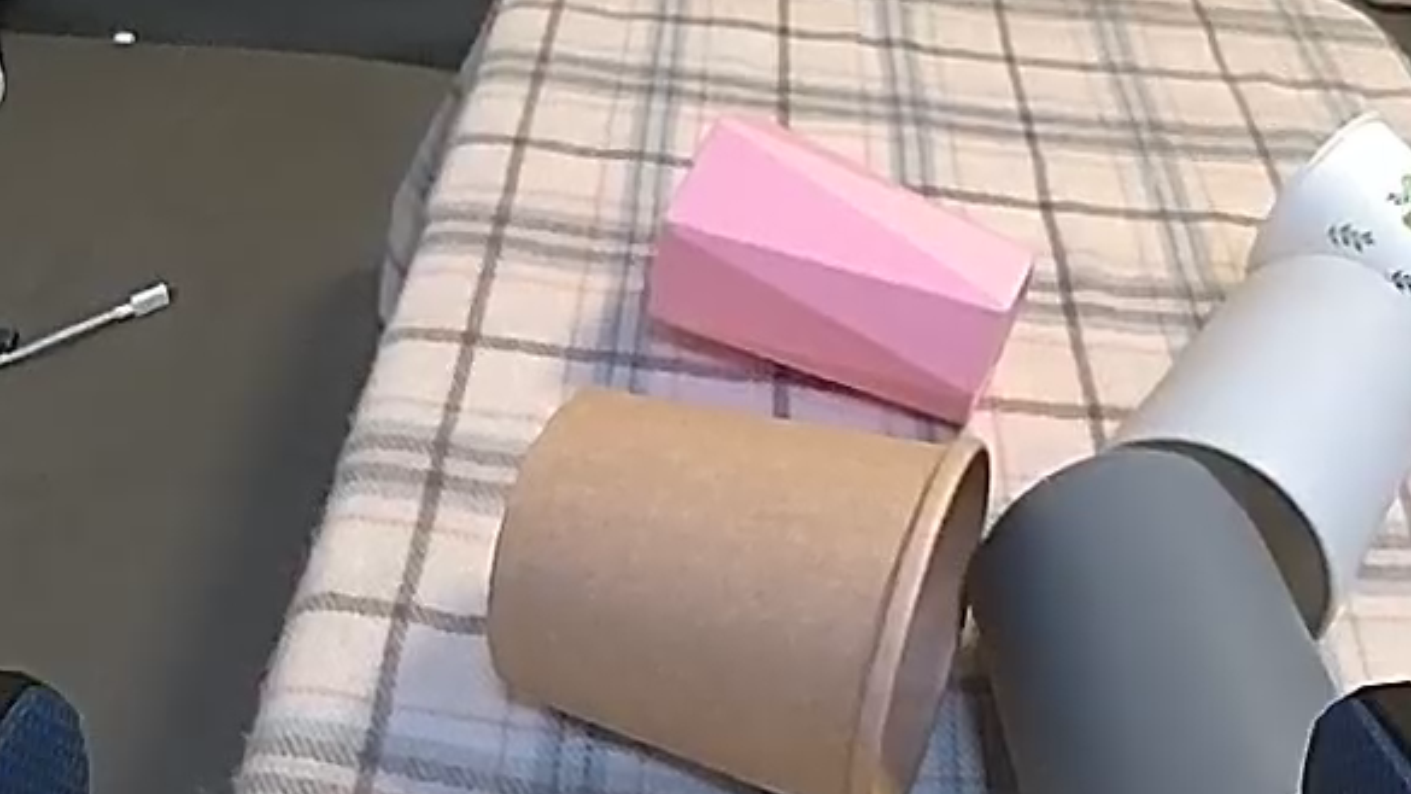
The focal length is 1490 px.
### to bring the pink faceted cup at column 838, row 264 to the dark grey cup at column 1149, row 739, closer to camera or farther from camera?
closer

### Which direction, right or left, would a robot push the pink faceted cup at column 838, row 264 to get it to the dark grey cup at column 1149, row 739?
right

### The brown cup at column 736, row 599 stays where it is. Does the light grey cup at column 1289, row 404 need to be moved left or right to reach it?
left

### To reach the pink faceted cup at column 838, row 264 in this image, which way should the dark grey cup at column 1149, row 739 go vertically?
up

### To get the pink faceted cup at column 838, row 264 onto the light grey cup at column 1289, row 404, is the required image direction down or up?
down

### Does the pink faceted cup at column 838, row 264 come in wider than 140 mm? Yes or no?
no

